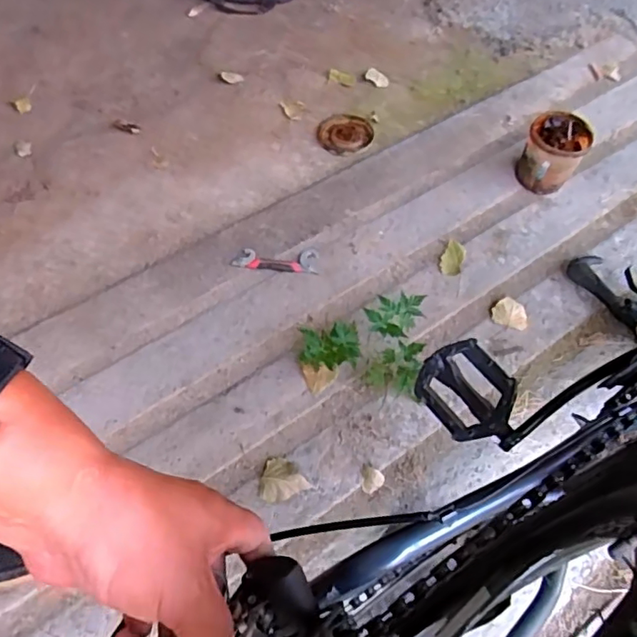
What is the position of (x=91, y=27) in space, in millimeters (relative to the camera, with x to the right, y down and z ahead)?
(-592, -760, 1449)

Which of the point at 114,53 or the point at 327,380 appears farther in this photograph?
the point at 114,53

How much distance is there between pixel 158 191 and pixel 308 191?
1.063 ft

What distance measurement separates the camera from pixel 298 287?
1046mm

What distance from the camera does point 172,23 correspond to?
60.43 inches

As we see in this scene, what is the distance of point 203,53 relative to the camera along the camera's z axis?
4.645ft

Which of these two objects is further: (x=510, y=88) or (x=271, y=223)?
(x=510, y=88)

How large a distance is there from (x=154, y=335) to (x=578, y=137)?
889mm

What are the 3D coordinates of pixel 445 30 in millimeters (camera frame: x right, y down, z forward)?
(324, -738, 1420)

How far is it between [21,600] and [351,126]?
108.2 cm

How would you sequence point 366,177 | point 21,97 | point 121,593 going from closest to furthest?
point 121,593
point 366,177
point 21,97

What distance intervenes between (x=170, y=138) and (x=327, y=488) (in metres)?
0.866

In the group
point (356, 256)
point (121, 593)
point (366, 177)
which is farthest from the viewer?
point (366, 177)

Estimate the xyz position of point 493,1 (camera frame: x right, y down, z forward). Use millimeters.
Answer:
(444, -805, 1410)

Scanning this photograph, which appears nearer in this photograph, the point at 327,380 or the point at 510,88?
the point at 327,380

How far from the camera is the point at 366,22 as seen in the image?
4.645 ft

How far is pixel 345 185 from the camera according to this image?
1.177m

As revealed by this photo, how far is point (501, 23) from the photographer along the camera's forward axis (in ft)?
4.591

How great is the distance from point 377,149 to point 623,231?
52.8cm

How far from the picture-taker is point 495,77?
1303mm

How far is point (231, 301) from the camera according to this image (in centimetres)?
103.0

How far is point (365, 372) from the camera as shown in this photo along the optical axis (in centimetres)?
95.1

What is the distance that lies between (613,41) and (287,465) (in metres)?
1.285
